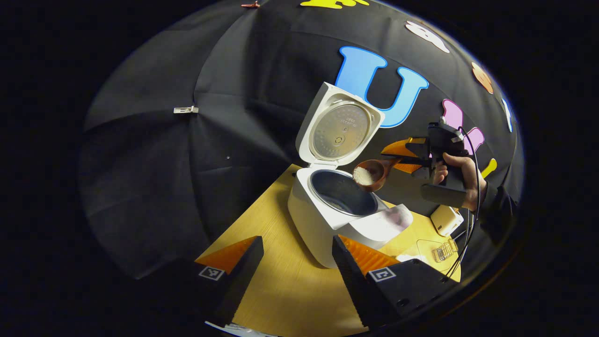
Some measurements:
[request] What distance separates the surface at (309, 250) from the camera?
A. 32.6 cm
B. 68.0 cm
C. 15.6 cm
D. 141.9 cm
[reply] A. 32.6 cm
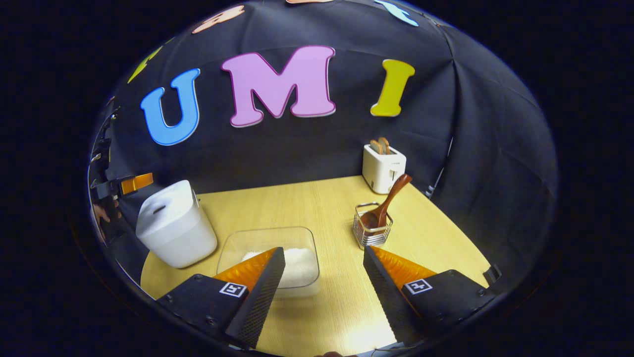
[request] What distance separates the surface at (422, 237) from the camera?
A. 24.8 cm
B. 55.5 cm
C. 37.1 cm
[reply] C. 37.1 cm
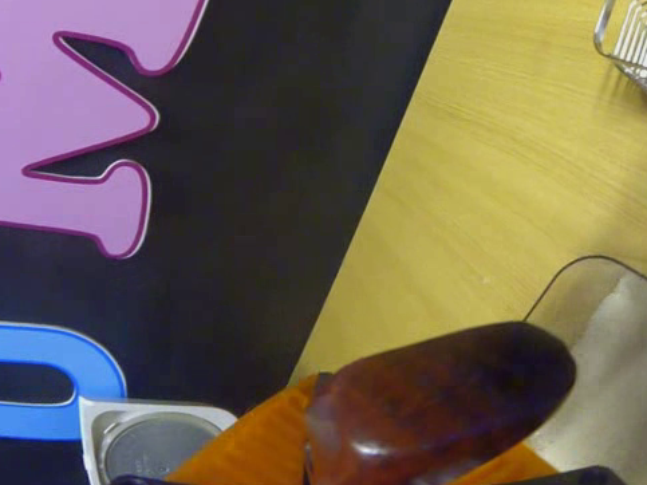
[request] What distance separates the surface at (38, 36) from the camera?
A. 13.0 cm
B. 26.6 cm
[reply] B. 26.6 cm
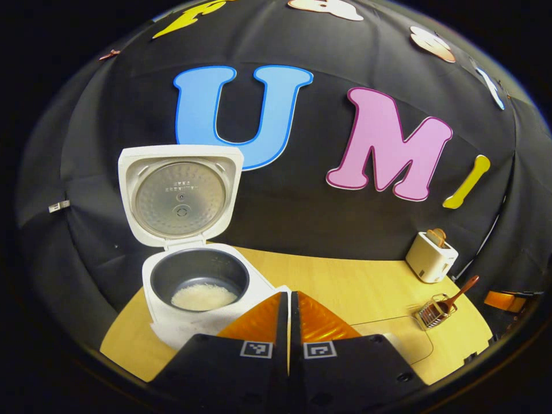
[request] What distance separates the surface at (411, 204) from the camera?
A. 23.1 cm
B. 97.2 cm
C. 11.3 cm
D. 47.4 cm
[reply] D. 47.4 cm
